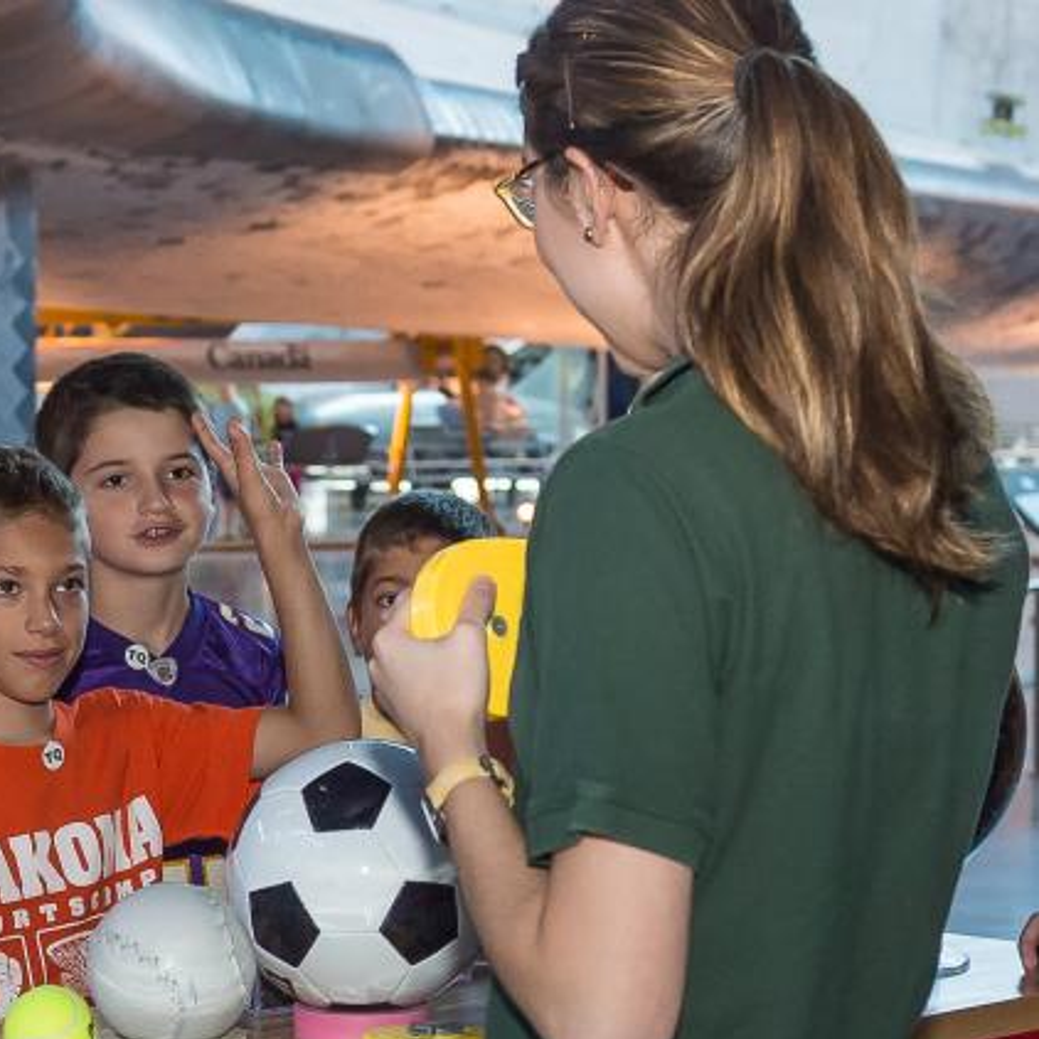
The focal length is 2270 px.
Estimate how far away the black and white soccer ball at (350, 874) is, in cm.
231.2
